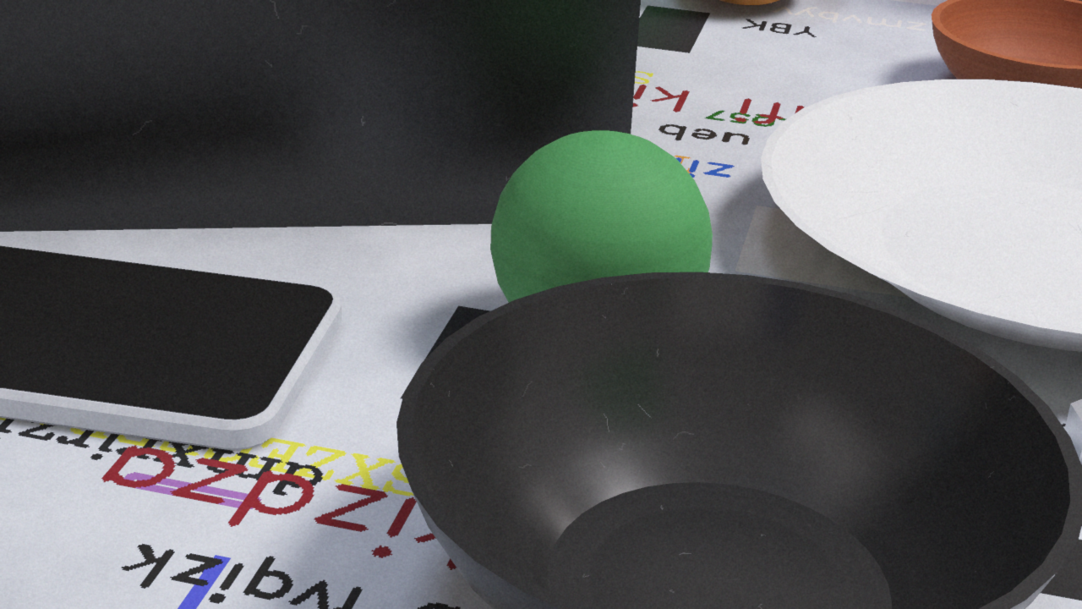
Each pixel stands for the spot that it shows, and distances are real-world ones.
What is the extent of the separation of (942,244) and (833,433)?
13.5cm

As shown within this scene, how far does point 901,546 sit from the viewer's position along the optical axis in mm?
348

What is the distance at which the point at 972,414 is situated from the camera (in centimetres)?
35.1

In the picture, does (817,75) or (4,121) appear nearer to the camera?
(4,121)

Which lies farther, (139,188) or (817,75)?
(817,75)

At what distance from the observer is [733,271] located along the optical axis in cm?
47.3

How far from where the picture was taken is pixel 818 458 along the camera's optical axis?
37.0 centimetres

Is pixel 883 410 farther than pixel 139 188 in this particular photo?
No

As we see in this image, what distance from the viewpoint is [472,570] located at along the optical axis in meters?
0.289

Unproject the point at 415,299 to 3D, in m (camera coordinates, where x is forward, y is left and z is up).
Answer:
(0.451, 0.034, 0.001)

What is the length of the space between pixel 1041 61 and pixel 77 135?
35.8cm

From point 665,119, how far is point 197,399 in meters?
0.238

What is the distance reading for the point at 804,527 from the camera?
360mm

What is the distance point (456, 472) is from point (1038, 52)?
375mm

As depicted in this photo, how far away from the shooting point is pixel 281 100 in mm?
467

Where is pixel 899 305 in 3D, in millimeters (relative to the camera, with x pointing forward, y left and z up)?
(460, -100, 0)

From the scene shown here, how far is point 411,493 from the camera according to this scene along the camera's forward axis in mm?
372

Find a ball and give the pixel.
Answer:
(598,215)
